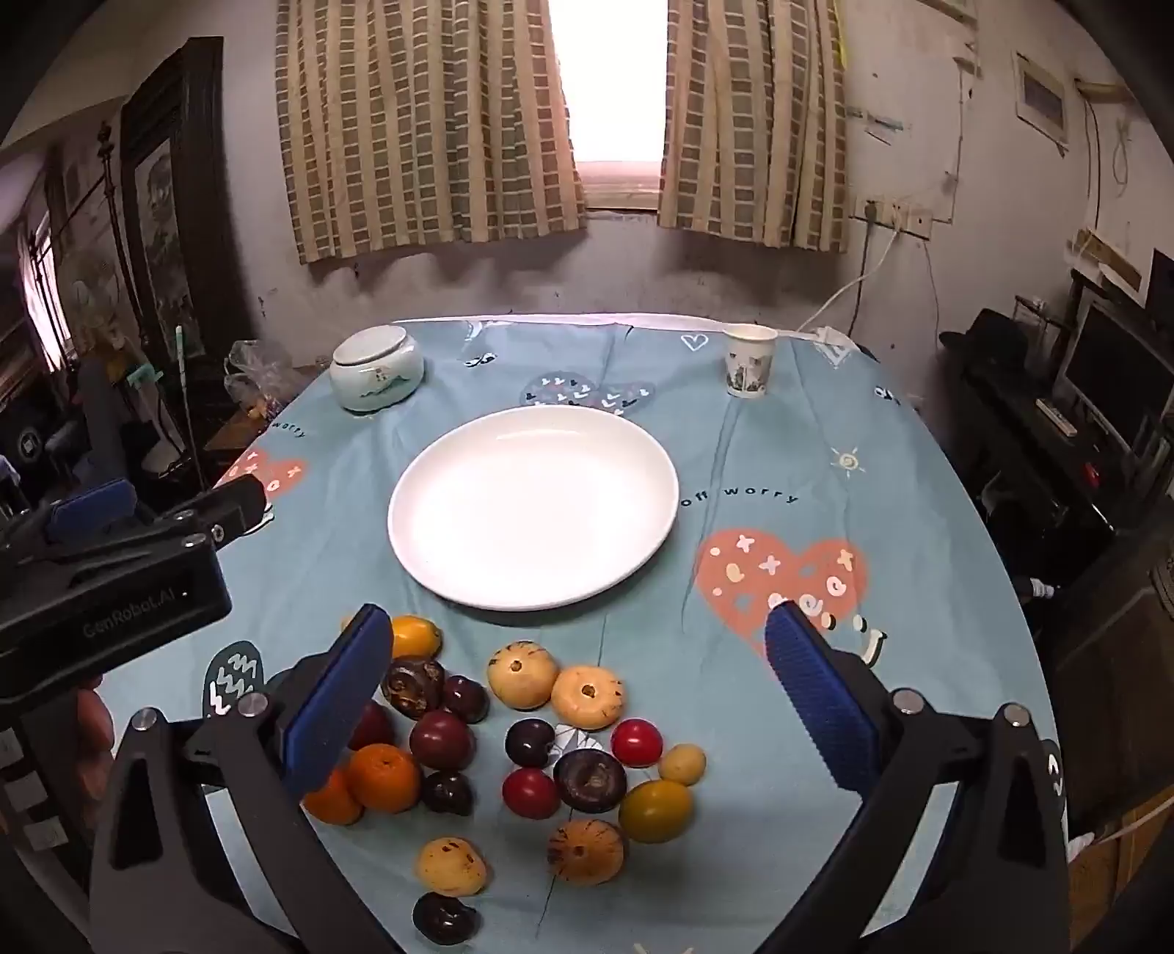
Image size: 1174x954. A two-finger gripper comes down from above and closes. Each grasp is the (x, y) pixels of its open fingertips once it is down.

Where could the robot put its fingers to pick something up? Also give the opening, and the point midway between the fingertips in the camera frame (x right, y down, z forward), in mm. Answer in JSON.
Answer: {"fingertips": [[620, 779], [688, 848]], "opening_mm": 62, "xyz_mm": [42, 195, 208]}

